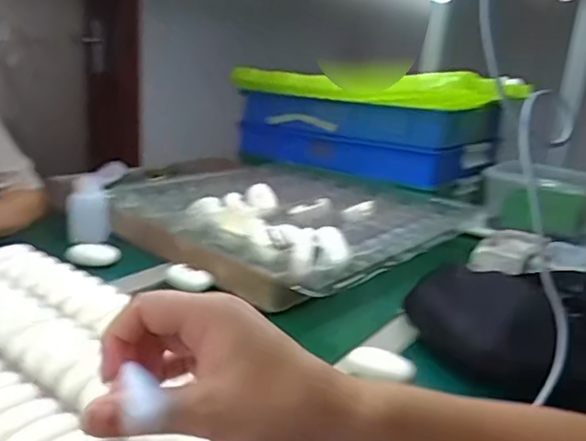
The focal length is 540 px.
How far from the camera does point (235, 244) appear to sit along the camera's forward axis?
28.86 inches

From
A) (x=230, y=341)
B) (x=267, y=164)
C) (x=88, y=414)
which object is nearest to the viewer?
(x=88, y=414)

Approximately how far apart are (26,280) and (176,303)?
0.46 metres

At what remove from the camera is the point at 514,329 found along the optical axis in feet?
1.87

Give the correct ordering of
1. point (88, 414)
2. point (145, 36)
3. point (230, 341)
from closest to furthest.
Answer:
point (88, 414), point (230, 341), point (145, 36)

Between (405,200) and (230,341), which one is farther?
(405,200)

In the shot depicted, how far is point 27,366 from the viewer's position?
512 mm

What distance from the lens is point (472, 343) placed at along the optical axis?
22.40 inches

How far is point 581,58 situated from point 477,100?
0.734ft

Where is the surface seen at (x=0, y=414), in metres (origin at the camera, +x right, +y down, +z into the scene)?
(-0.245, 0.162, 0.454)

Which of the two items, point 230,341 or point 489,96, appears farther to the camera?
point 489,96

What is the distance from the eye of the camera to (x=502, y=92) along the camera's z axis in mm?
1041

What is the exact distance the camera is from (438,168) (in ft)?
3.51

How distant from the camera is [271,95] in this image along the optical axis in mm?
1198

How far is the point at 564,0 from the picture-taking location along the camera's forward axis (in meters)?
1.04

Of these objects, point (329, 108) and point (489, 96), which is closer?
point (489, 96)

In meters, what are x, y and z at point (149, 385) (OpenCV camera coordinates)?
(-0.065, 0.075, 0.247)

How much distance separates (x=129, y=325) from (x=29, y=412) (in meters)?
0.27

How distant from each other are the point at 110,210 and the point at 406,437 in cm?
71.9

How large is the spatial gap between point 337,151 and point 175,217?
405 millimetres

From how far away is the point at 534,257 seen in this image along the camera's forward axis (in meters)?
0.87

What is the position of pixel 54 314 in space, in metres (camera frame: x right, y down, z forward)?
(-0.257, 0.101, 0.586)

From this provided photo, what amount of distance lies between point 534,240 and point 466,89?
0.931ft
